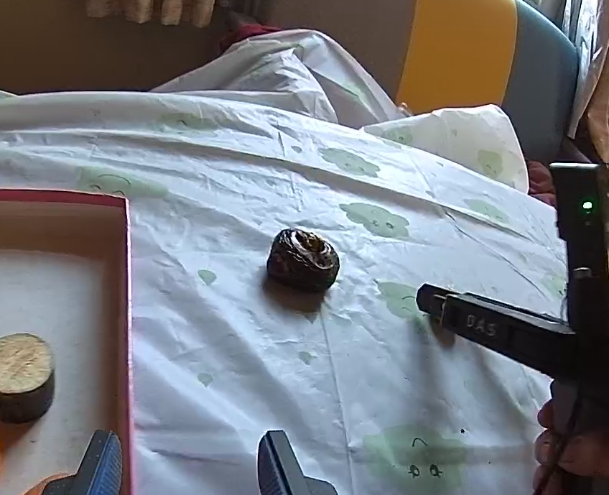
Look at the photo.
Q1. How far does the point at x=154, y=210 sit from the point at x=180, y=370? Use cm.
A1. Approx. 13.1 cm

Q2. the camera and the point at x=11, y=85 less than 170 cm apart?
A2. Yes

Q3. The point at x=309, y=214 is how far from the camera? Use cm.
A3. Approx. 35.1 cm

